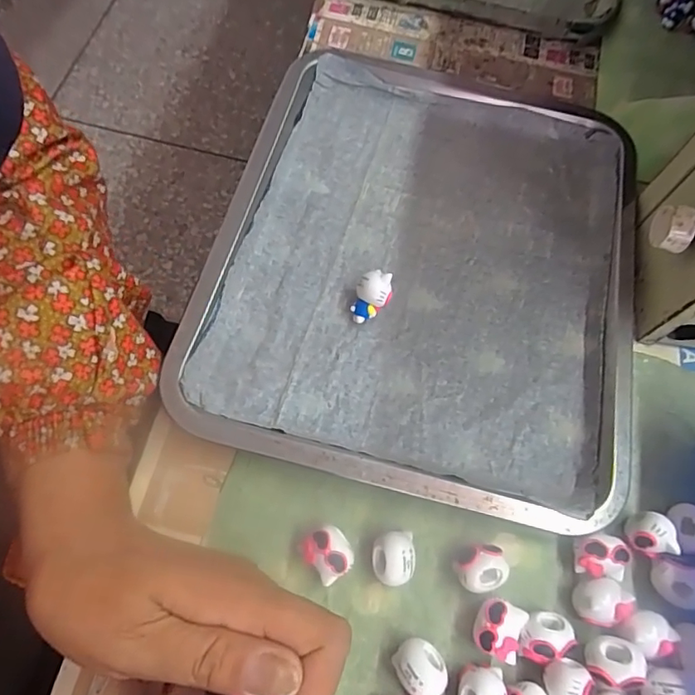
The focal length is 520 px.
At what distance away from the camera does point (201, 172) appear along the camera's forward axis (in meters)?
1.287

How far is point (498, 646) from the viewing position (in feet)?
0.813

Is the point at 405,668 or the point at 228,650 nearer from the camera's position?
the point at 228,650

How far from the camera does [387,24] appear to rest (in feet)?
1.448

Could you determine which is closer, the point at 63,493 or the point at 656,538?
the point at 63,493

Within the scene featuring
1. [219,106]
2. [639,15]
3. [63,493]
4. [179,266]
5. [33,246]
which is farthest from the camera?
[219,106]

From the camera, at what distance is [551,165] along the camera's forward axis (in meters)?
0.384

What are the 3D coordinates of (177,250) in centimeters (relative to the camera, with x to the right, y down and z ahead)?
(-38.4, -22.1, 118.3)

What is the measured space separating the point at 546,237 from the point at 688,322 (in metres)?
0.105

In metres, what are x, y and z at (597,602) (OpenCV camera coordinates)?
(0.122, 0.125, 0.255)

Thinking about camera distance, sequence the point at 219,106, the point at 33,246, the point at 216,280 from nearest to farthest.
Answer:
the point at 33,246, the point at 216,280, the point at 219,106

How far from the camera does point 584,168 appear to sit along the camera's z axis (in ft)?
1.259

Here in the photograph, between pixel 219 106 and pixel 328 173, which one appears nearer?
pixel 328 173

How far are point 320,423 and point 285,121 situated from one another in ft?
0.707

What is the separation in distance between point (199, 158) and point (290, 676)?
51.50 inches

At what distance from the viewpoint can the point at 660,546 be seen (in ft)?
0.875

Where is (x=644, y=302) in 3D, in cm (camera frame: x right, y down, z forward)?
(19.1, -2.9, 33.6)

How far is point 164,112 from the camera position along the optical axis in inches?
52.91

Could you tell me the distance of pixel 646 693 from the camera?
0.248 meters

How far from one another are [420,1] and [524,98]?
14.0 centimetres

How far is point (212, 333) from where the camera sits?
30.7 cm

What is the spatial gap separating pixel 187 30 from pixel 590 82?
137.1cm

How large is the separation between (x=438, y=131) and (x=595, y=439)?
0.250 m
